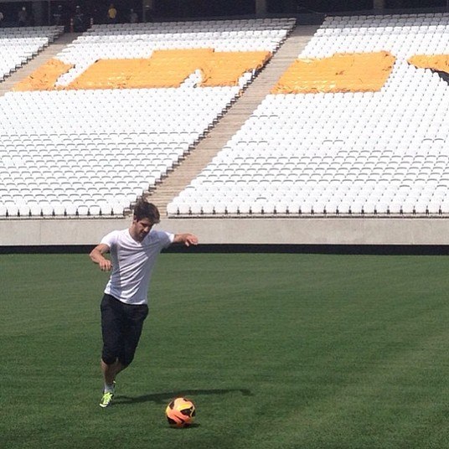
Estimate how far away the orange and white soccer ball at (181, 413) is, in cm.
856.2
